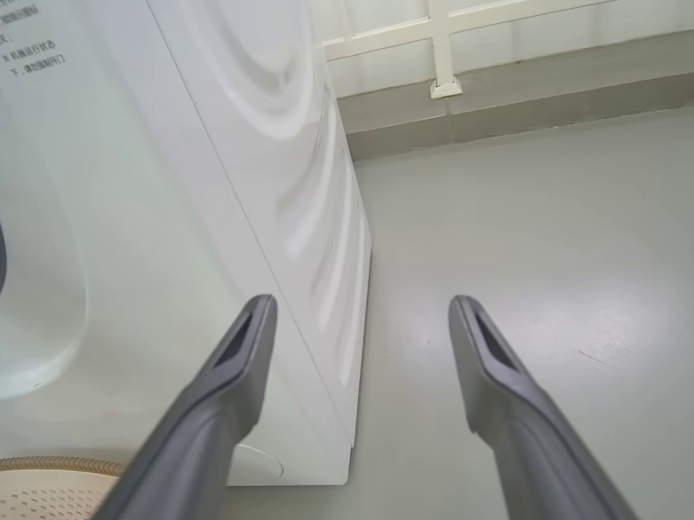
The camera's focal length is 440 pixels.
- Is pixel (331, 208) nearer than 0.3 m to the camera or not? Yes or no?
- no
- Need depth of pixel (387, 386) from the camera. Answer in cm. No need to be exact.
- 59 cm
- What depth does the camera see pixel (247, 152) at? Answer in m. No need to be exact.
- 0.33 m
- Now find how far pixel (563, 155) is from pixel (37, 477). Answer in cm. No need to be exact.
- 103 cm
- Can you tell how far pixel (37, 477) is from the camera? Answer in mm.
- 447 mm
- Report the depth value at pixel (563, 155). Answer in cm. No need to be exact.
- 92 cm
